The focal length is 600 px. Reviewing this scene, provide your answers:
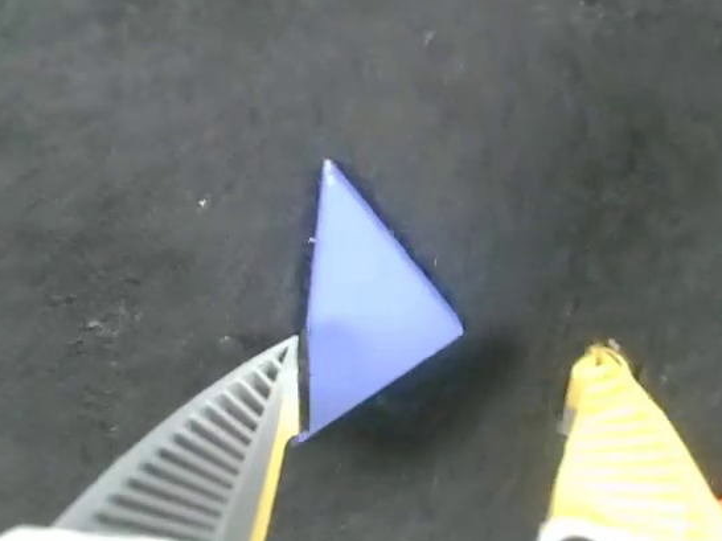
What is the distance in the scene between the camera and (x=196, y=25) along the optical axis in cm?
10.8

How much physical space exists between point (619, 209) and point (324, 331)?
2.64 inches

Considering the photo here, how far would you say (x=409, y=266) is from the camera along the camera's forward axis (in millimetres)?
127

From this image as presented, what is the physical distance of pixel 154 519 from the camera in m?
0.08

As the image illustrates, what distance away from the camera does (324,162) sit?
120 millimetres

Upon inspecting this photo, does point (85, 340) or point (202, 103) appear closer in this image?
point (202, 103)

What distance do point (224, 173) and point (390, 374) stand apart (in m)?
0.06

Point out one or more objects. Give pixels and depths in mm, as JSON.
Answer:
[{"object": "purple triangle", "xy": [372, 304], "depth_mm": 129}]

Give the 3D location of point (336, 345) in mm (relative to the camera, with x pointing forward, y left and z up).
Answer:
(133, 5, -17)

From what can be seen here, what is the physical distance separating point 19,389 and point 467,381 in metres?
0.10

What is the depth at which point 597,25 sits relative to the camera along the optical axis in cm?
11.2

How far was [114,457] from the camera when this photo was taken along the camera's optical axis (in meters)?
0.15

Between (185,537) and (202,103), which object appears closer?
(185,537)

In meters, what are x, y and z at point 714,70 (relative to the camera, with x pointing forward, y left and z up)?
(0.117, -0.067, 0.038)

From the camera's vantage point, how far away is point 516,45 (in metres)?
0.11

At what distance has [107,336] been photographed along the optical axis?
134 mm

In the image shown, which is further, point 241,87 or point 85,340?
point 85,340

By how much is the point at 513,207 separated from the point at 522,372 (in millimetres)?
42
